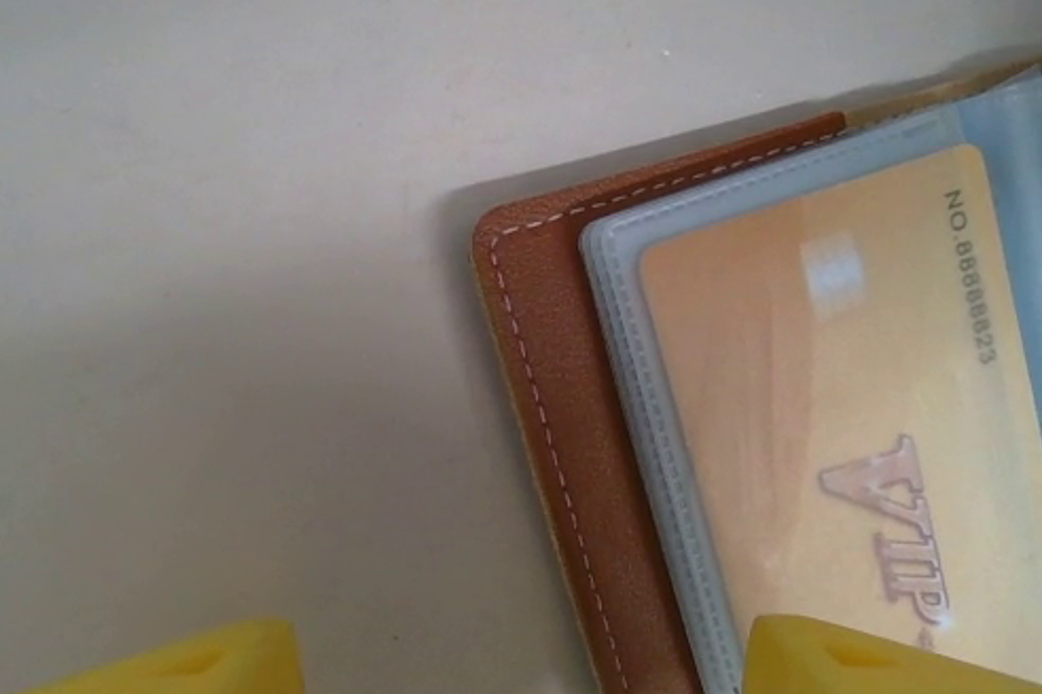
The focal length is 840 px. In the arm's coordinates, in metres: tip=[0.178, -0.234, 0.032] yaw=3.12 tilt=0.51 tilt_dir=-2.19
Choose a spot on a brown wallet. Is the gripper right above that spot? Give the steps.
Brown wallet: pixel (524, 248)
Where the gripper would land: (478, 601)
Offset right in the image ≈ 0.005 m
Offset up in the image ≈ 0.047 m
Image right, in the arm's axes = (cos(yaw), sin(yaw)) = (cos(3.12), sin(3.12)) = (-1.000, 0.022)
Image up, in the arm's axes = (-sin(yaw), cos(yaw)) = (-0.022, -1.000)
Move = offset right * image right + offset up * image up = 0.005 * (-1.000, 0.022) + 0.047 * (-0.022, -1.000) = (-0.006, -0.047) m
Target = tip + move = (0.178, -0.234) + (-0.006, -0.047) = (0.172, -0.281) m
Length of the move = sqrt((-0.006)^2 + (-0.047)^2) = 0.047 m
Lined up (within 0.02 m)? 0.047 >= 0.02, so no
